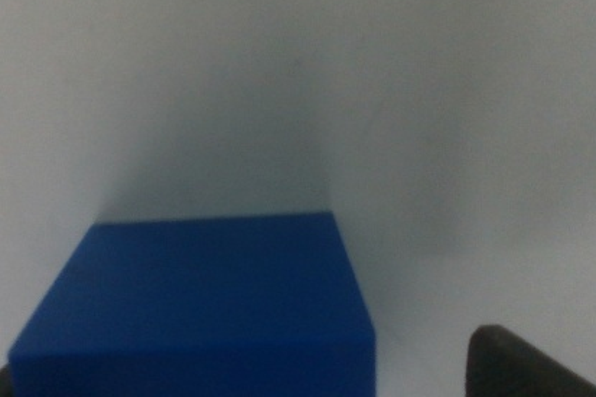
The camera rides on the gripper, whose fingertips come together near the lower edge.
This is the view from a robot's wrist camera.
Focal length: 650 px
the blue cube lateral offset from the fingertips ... Left 1.2 centimeters
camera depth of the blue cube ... 9.0 centimeters
